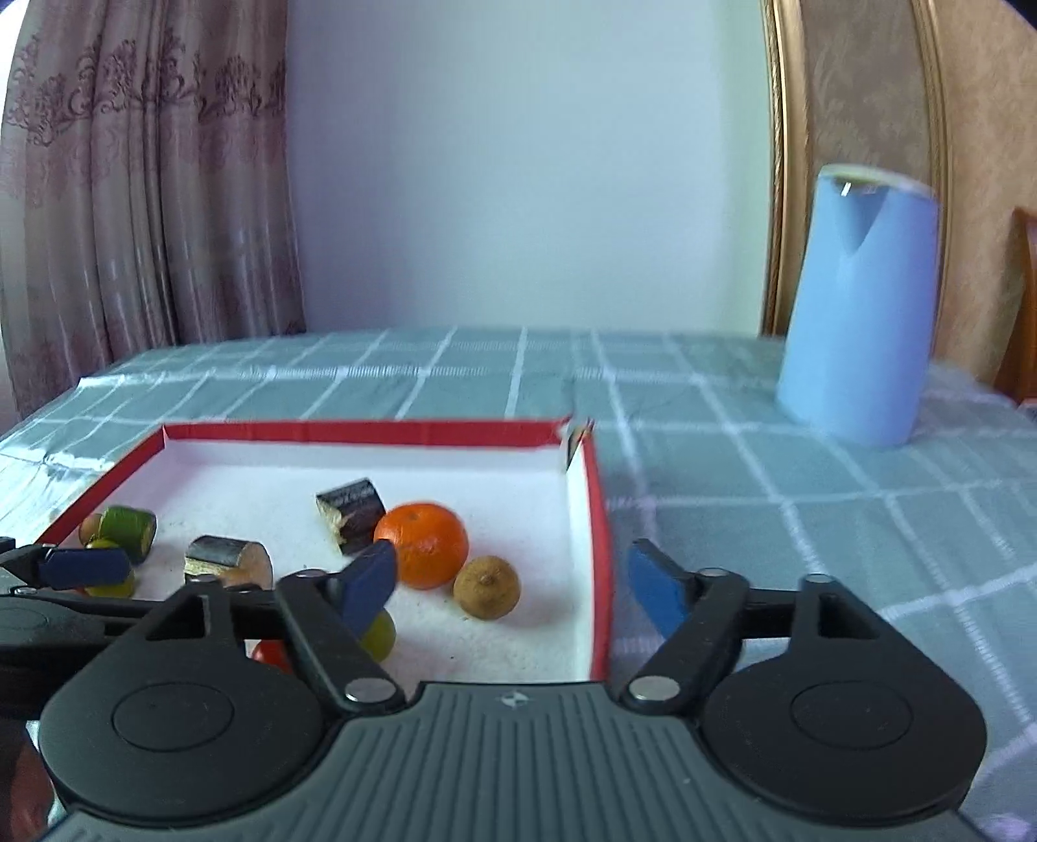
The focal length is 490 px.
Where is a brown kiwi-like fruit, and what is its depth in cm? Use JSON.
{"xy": [487, 589], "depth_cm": 19.5}
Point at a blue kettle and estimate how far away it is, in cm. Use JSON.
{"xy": [859, 343], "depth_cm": 32.1}
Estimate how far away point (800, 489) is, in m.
0.284
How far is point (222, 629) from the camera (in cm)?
6.5
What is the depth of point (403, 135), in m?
1.011
